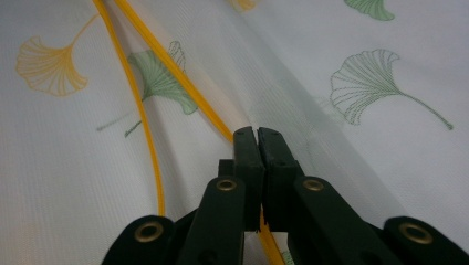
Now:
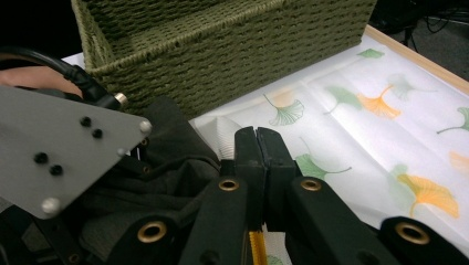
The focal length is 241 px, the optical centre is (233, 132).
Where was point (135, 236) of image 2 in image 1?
on the gripper
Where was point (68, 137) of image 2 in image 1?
out of view
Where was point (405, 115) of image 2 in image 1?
out of view
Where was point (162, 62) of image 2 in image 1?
out of view
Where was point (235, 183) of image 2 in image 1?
on the gripper
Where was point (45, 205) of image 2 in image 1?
out of view
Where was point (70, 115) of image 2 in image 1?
out of view
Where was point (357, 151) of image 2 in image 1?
out of view
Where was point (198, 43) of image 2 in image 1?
out of view
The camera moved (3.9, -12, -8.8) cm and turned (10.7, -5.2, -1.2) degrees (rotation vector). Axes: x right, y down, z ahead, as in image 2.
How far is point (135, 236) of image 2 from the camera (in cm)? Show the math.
Same point in image 1: it moves with the camera, so can't triangulate
Depth ~ 5.6 cm
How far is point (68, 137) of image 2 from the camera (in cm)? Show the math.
Same point in image 1: out of view, so can't triangulate
Depth ~ 9.8 cm
